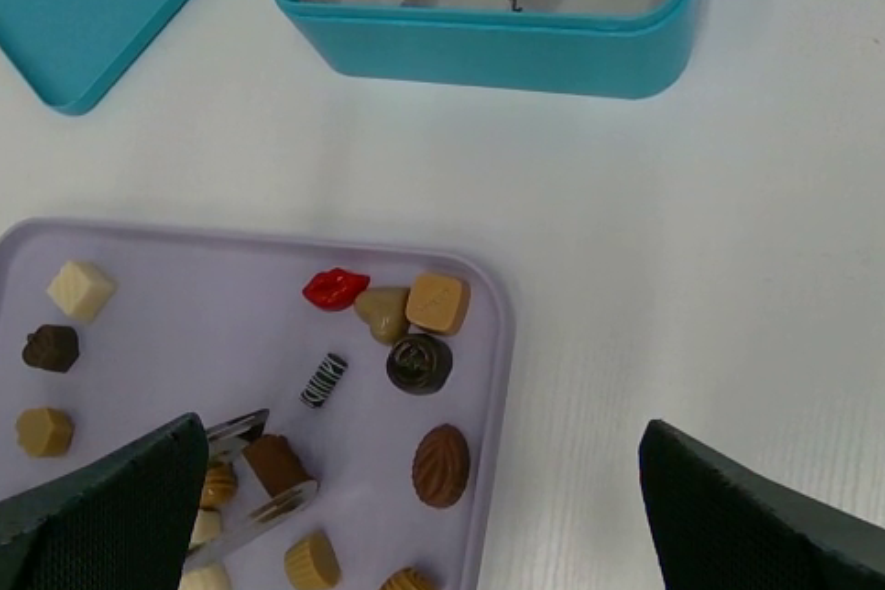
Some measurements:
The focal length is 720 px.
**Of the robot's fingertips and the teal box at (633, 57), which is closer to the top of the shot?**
the teal box at (633, 57)

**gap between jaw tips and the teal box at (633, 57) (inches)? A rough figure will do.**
9

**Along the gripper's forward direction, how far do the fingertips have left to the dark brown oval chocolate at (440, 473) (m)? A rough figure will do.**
0.08

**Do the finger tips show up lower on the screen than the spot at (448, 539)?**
no

